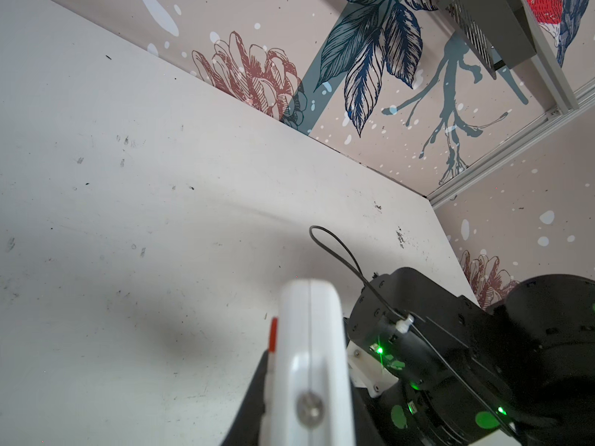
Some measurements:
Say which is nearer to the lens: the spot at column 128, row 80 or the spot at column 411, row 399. the spot at column 411, row 399
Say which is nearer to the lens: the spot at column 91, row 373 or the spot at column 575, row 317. the spot at column 575, row 317
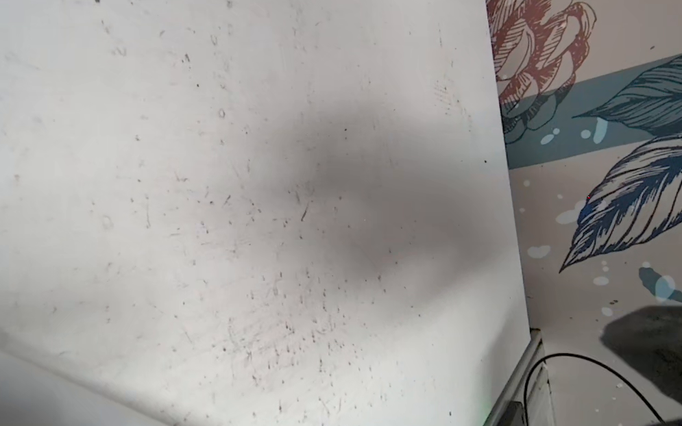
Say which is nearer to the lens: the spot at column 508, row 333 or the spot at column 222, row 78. the spot at column 222, row 78
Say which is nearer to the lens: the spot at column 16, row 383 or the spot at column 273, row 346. the spot at column 16, row 383
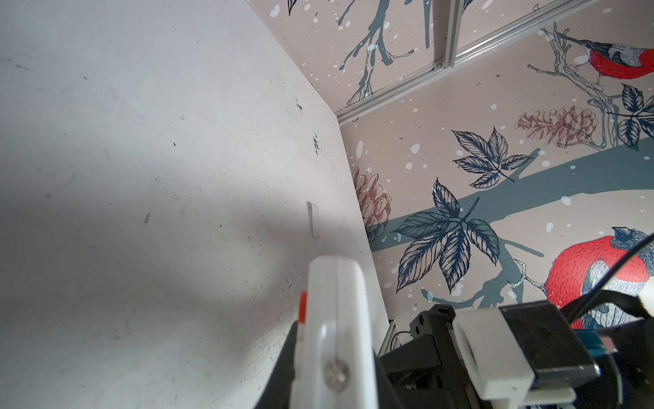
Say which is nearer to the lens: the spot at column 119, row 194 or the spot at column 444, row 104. the spot at column 119, row 194
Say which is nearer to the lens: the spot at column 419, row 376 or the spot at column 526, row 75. the spot at column 419, row 376
